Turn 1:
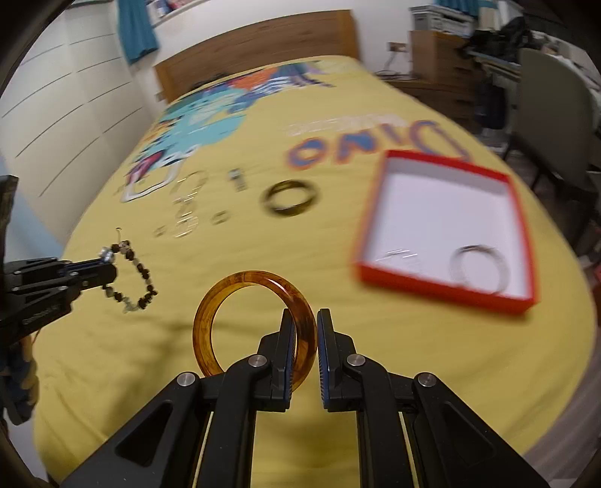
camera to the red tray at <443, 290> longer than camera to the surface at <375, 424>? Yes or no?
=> yes
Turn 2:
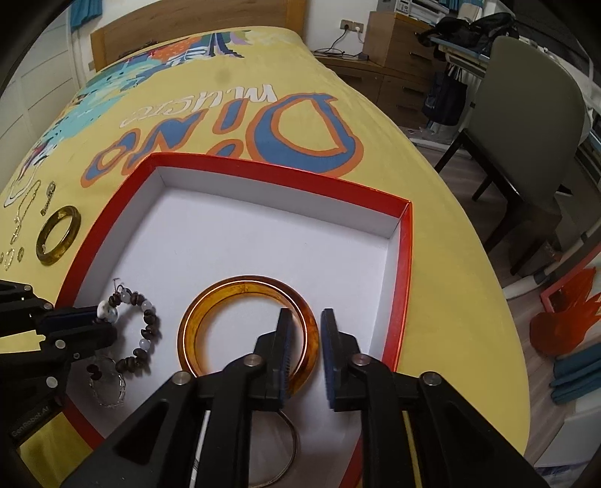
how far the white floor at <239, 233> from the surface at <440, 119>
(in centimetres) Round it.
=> 152cm
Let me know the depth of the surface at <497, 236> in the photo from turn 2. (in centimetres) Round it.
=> 55cm
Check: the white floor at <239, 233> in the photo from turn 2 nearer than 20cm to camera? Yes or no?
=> yes
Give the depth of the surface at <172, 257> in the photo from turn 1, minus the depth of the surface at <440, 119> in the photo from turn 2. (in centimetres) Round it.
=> -76cm
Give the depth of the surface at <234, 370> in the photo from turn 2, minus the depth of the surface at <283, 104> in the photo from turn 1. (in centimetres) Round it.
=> -61cm
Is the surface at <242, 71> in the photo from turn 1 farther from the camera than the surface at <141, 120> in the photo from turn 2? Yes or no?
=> yes
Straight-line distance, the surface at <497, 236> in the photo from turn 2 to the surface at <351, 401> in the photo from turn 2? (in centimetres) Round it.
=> 77cm
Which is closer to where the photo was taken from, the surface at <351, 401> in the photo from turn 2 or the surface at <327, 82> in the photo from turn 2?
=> the surface at <351, 401> in the photo from turn 2
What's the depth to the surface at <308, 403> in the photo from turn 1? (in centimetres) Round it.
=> 16cm
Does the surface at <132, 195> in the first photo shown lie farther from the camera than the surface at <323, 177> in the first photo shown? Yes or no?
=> yes
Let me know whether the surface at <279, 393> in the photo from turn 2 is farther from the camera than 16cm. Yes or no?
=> no
